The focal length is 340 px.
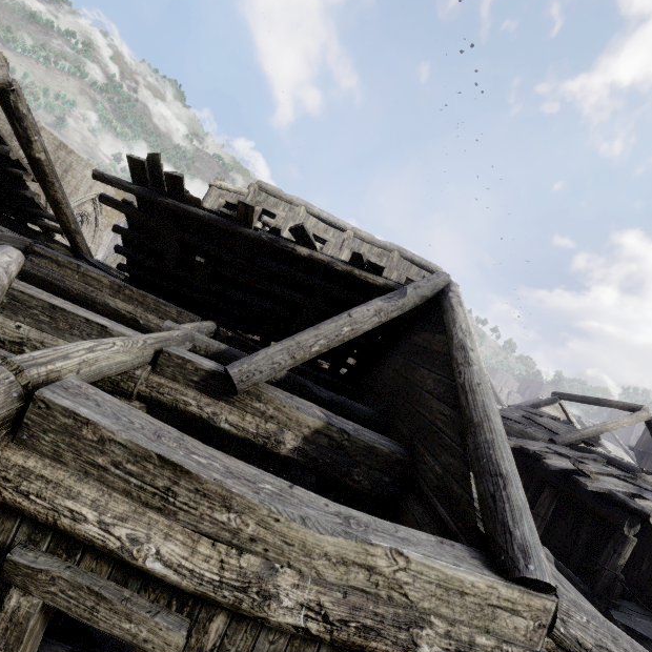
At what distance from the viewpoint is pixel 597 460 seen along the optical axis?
12.6 m

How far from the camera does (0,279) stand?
3.21m

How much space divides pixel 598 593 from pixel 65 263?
16060 mm

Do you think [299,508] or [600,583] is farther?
[600,583]

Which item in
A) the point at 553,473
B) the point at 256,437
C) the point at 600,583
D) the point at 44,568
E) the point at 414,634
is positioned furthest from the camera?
the point at 553,473

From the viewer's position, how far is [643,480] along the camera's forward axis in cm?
1690

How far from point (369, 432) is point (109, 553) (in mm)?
3789

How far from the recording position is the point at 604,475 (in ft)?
35.6

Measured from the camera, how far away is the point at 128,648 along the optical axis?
12.7 feet

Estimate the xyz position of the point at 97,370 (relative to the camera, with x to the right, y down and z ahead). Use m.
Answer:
(-2.22, 0.43, 3.24)

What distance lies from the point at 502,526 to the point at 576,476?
9.30 m

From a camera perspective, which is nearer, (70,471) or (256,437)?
(70,471)

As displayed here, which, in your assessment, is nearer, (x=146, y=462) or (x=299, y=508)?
(x=146, y=462)

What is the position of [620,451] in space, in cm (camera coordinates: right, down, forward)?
(3677, 1565, 4239)

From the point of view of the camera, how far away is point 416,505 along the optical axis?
4630 mm

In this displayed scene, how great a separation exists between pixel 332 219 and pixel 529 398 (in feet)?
242

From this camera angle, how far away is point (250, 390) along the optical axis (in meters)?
4.87

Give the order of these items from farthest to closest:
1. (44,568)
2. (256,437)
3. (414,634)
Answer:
1. (256,437)
2. (414,634)
3. (44,568)

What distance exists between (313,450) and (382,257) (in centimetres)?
1104

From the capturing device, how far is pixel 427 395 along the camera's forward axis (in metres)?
5.69

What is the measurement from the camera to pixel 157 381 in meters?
4.75

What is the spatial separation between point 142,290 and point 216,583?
800 cm

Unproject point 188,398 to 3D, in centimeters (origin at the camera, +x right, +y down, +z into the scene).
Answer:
(-195, 102, 476)
